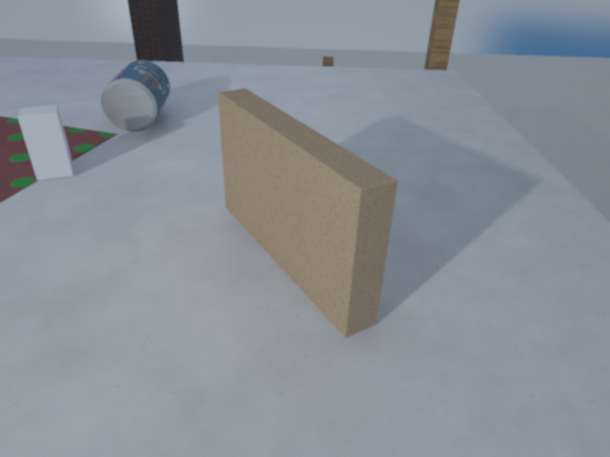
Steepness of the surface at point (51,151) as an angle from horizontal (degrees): 90
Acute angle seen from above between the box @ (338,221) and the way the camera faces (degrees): 33
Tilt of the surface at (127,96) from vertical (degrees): 0
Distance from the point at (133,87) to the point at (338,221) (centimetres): 44.7
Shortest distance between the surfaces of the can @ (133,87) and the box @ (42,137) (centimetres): 11.2
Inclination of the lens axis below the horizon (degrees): 33
